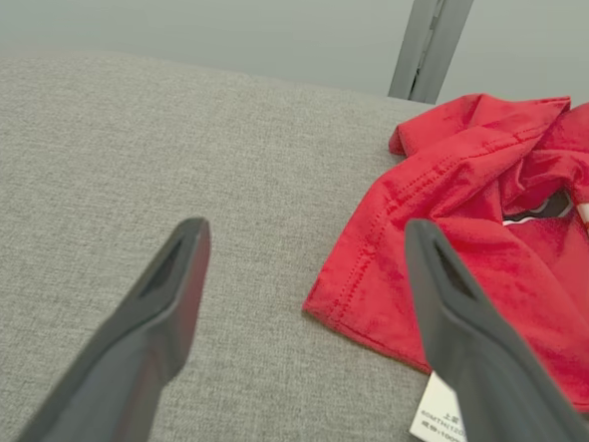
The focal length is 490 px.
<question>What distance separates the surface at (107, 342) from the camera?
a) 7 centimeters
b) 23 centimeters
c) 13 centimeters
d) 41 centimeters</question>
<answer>a) 7 centimeters</answer>
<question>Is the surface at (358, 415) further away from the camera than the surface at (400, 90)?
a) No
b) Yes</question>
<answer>a) No</answer>
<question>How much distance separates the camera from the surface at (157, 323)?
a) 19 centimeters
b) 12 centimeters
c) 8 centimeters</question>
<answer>c) 8 centimeters</answer>
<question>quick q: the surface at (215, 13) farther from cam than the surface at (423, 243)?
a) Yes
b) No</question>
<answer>a) Yes</answer>
